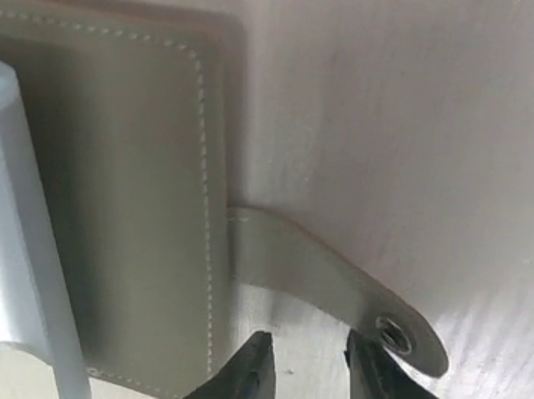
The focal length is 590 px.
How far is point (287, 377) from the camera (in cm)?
16.4
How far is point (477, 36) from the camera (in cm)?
11.0
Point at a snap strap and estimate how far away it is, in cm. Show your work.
Location: (338, 292)
Endpoints: (229, 233), (438, 337)
Size in the image = √((438 − 229)² + (337 − 233)²) = 233 px
Real size ≈ 5.6 cm
Depth = focal length × real size / size in the image = 590 × 5.6 / 233 = 14.2 cm
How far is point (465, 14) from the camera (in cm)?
10.8
